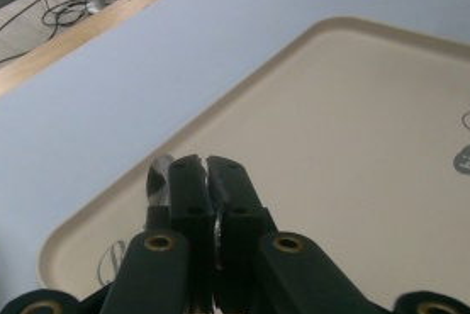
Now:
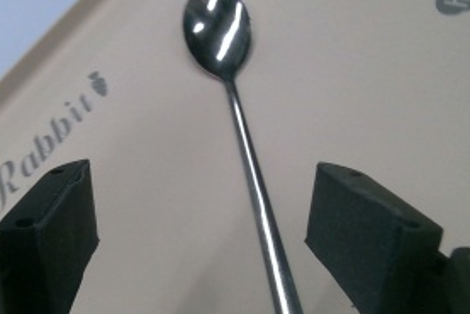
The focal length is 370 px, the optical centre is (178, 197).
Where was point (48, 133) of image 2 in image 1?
hidden
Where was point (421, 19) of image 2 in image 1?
[446, 174]
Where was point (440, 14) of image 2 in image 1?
[459, 173]
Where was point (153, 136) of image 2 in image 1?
hidden
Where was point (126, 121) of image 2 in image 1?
hidden
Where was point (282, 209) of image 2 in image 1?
hidden
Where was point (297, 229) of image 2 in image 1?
out of view
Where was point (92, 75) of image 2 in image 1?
hidden
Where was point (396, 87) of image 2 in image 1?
[431, 221]
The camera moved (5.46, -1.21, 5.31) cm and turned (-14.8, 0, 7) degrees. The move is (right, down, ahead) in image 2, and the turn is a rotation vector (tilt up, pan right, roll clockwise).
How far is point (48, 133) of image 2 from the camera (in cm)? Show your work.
Same point in image 1: hidden, so can't triangulate
Depth by eye ≈ 20.7 cm
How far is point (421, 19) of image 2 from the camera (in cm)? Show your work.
Same point in image 1: (446, 174)
Lens distortion: small
Without the rotation = (446, 174) rotated by (14.8, 0, -7) degrees = (452, 39)
Parallax in x = 452 - 421 = 31 px
Pixels from centre = 452 - 178 = 274 px
Depth = (focal length · move right - pixels from centre · move ahead) / parallax = (370 · 5.46 - 274 · 5.31) / 31 = (2020.2 - 1454.94) / 31 = 565.26 / 31 = 18.2 cm
